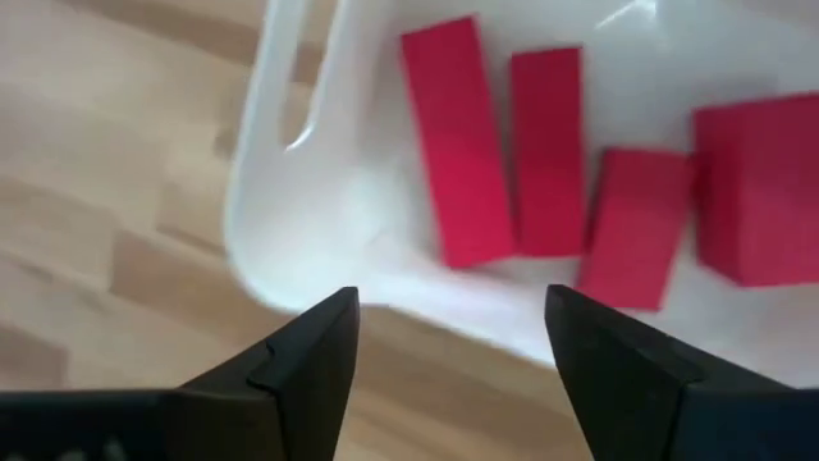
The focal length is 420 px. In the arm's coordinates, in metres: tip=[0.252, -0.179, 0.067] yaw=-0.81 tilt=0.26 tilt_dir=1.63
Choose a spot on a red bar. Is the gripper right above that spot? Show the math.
Red bar: pixel (547, 71)
Spot straight below the gripper: (473, 250)
Error right in the image ≈ 0.024 m
Error up in the image ≈ 0.067 m
Image right, in the arm's axes = (cos(yaw), sin(yaw)) = (cos(-0.81), sin(-0.81)) = (0.689, -0.724)
Image up, in the arm's axes = (-sin(yaw), cos(yaw)) = (0.724, 0.689)
Move = error right × image right + error up × image up = 0.024 × (0.689, -0.724) + 0.067 × (0.724, 0.689) = (0.065, 0.029) m
Target = tip + move = (0.252, -0.179) + (0.065, 0.029) = (0.317, -0.150) m
Length of the move = √(0.065² + 0.029²) = 0.071 m
Lined up (within 0.02 m)? 0.071 ≥ 0.02, so no
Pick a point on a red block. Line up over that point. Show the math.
Red block: pixel (451, 95)
Spot straight below the gripper: (473, 250)
Error right in the image ≈ -0.010 m
Error up in the image ≈ 0.059 m
Image right, in the arm's axes = (cos(yaw), sin(yaw)) = (cos(-0.81), sin(-0.81)) = (0.689, -0.724)
Image up, in the arm's axes = (-sin(yaw), cos(yaw)) = (0.724, 0.689)
Move = error right × image right + error up × image up = -0.010 × (0.689, -0.724) + 0.059 × (0.724, 0.689) = (0.036, 0.048) m
Target = tip + move = (0.252, -0.179) + (0.036, 0.048) = (0.288, -0.131) m
Length of the move = √(0.036² + 0.048²) = 0.060 m
Lined up already (within 0.02 m)? 0.060 ≥ 0.02, so no
